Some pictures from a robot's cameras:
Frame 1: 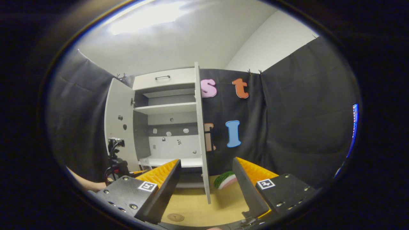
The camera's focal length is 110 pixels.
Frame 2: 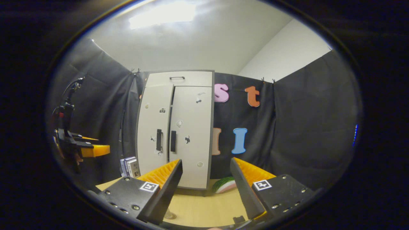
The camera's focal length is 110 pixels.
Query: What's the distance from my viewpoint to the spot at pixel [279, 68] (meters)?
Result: 1.078
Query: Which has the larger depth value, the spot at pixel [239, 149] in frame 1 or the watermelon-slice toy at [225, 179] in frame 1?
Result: spot at pixel [239, 149] in frame 1
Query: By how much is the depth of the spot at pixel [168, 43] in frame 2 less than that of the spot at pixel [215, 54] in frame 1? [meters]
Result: 0.567
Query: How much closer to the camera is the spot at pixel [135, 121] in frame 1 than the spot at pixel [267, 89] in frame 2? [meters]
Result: 0.474
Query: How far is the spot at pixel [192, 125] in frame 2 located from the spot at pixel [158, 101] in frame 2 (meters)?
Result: 0.292
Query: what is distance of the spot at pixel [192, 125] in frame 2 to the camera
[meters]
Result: 0.607
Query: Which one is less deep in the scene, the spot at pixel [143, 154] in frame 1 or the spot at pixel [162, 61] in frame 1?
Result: spot at pixel [143, 154] in frame 1
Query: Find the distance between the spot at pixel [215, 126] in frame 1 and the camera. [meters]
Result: 1.005
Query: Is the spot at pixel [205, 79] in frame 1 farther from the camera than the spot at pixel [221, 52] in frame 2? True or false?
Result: false
